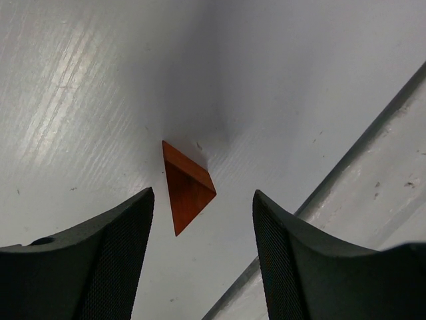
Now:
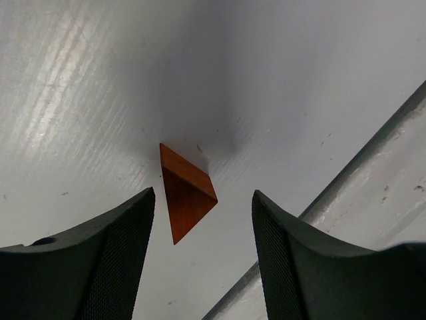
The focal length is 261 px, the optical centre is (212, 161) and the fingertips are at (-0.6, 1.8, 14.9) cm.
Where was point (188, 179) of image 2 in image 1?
[188, 172]
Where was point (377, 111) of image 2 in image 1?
[365, 110]
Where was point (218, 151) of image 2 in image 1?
[217, 148]
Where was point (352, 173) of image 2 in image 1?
[344, 169]
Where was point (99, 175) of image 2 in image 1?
[106, 171]
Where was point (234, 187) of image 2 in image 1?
[233, 182]
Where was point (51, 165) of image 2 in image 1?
[62, 162]
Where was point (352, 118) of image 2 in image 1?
[342, 117]
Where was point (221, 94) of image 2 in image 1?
[218, 95]
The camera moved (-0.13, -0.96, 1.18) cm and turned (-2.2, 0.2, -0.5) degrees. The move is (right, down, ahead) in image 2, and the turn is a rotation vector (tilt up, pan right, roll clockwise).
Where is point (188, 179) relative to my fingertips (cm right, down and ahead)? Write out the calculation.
In image 1: (188, 172)
Lens distortion: small
Without the rotation = (188, 172) rotated by (2.2, -0.2, 0.5) degrees = (187, 162)
Parallax in y = 162 - 179 = -17 px
Pixels from centre = 162 - 161 = 1 px
Depth = (focal length × move down - pixels from centre × move ahead) / parallax = (261 × (-0.96) - 1 × 1.18) / (-17) = (-250.56 - 1.18) / (-17) = -251.74 / (-17) = 14.8 cm
Right of the camera = (x - centre x) × depth / focal length = (188 - 212) × 14.8 / 261 = -1.4 cm
Down from the camera = (y - centre y) × depth / focal length = (179 - 161) × 14.8 / 261 = 1.0 cm
From the fingertips = (right, down, depth) - fingertips = (-1.4, 1.0, 14.8) - (-0.6, 1.8, 14.9) = (-0.8, -0.8, -0.1) cm
Is that point where the fingertips would close? yes
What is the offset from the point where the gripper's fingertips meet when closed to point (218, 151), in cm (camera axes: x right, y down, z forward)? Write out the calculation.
In image 1: (217, 148)
Lens distortion: small
Without the rotation = (217, 148) rotated by (2.2, -0.2, 0.5) degrees = (216, 138)
Parallax in y = 138 - 151 = -13 px
Pixels from centre = 138 - 161 = -23 px
Depth = (focal length × move down - pixels from centre × move ahead) / parallax = (261 × (-0.96) - (-23) × 1.18) / (-13) = (-250.56 - (-27.14)) / (-13) = -223.42 / (-13) = 17.2 cm
Right of the camera = (x - centre x) × depth / focal length = (218 - 212) × 17.2 / 261 = 0.4 cm
Down from the camera = (y - centre y) × depth / focal length = (151 - 161) × 17.2 / 261 = -0.7 cm
From the fingertips = (right, down, depth) - fingertips = (0.4, -0.7, 17.2) - (-0.6, 1.8, 14.9) = (1.0, -2.5, 2.3) cm
Is that point where the fingertips would close? no
